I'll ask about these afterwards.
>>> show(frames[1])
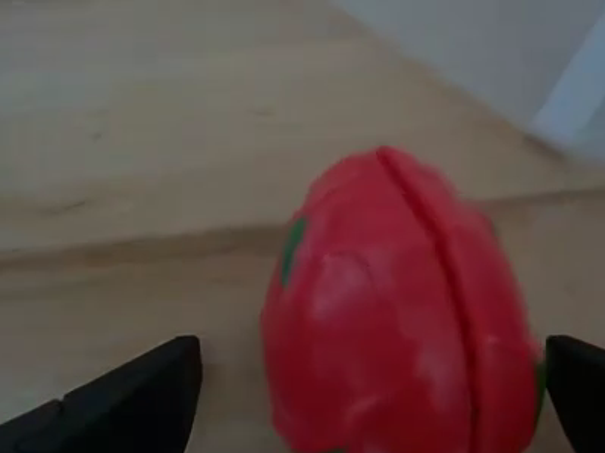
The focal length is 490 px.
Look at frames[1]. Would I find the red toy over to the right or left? right
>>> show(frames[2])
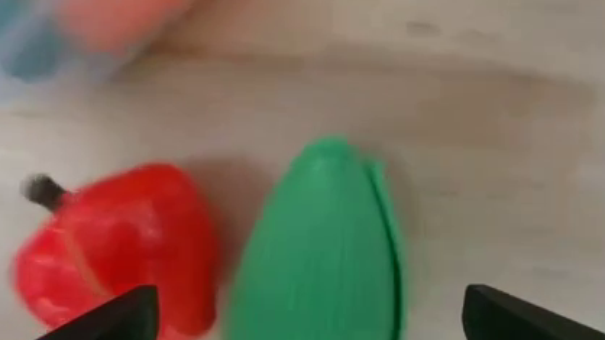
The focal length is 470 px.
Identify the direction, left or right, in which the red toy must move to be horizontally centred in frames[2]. right
